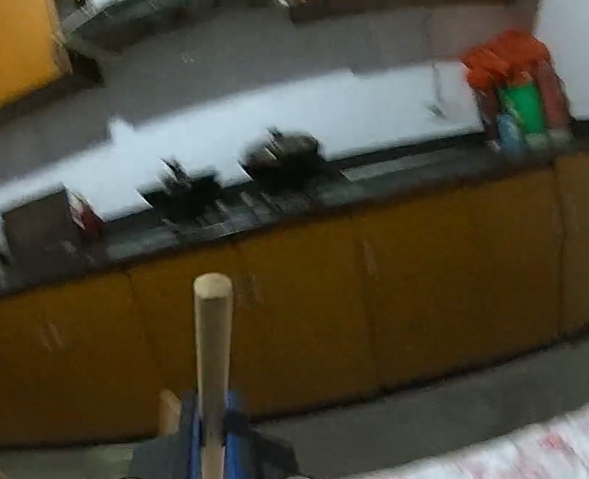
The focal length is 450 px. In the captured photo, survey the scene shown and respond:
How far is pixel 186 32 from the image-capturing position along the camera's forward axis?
1.83 metres

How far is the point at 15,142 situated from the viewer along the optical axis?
73.53 inches

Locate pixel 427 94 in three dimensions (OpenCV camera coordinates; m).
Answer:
(0.630, -0.673, 1.928)

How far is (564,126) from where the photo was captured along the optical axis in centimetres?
170.3

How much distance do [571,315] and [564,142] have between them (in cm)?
68.4

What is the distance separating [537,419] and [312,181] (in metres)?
1.21

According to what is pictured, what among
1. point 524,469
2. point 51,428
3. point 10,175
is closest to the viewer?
point 524,469

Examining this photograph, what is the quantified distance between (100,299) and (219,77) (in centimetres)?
109.2

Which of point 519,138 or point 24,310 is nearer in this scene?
point 24,310

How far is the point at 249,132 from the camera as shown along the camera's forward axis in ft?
6.31

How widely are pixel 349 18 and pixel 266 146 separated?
81.7cm

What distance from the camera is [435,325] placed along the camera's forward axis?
1.52 meters

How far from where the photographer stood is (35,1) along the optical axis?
4.560ft

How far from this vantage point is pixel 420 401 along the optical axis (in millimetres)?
1525

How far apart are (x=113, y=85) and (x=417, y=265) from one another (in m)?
1.51

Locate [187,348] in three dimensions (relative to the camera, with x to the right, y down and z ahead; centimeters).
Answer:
(-36.9, 38.0, 148.9)

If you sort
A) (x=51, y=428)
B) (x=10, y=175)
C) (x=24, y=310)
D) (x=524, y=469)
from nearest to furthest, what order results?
1. (x=524, y=469)
2. (x=24, y=310)
3. (x=51, y=428)
4. (x=10, y=175)

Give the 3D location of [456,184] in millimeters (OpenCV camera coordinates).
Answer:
(548, -194, 1426)

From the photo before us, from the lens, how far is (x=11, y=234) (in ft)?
6.17

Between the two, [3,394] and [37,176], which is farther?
[37,176]

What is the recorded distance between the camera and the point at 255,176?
5.439 feet

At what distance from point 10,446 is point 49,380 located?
517 millimetres

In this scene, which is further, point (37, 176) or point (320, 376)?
point (37, 176)
